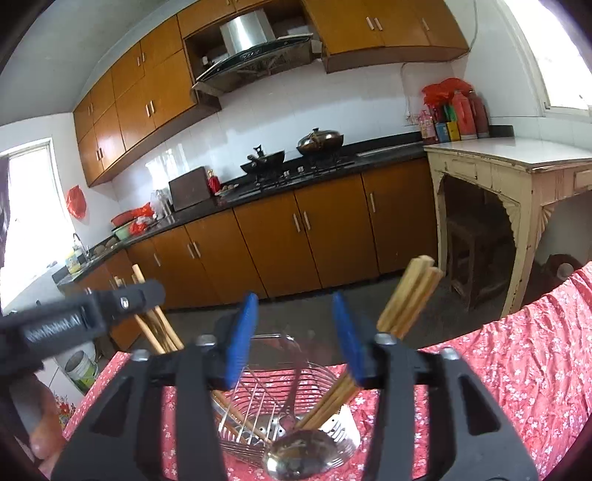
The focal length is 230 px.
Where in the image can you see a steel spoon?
(303, 457)

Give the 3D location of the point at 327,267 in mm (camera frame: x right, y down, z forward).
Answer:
(196, 159, 1362)

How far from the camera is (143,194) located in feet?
6.26

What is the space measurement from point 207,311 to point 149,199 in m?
1.27

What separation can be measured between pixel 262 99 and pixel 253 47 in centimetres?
52.4

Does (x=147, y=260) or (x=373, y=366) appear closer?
(x=373, y=366)

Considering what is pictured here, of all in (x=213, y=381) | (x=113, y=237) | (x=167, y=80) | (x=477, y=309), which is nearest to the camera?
(x=213, y=381)

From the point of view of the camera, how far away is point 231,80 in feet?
4.11

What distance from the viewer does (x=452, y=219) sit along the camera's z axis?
2.927 feet

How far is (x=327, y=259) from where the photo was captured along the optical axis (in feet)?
4.38

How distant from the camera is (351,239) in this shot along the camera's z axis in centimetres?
126.8

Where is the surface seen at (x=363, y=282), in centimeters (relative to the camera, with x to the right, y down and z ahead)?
(44.6, 26.9, 141.6)

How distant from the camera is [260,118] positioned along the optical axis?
1.54m

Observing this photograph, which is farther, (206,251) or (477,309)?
(206,251)

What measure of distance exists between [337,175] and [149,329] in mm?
1106

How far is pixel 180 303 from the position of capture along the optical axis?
65.39 inches

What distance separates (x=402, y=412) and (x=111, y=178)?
9.141ft

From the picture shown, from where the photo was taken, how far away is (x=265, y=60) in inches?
43.70
